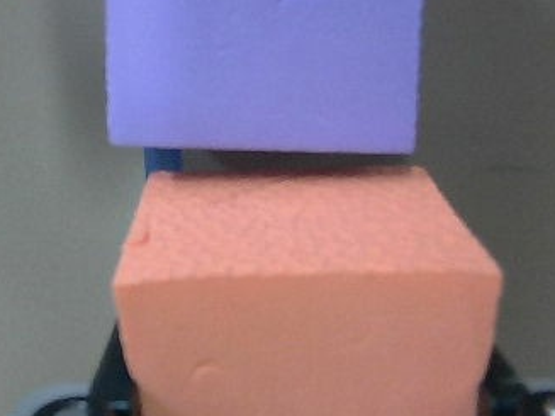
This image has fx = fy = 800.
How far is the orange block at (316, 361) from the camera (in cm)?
12.3
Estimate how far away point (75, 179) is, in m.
0.220
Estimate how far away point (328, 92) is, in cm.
14.9
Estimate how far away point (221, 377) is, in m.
0.122
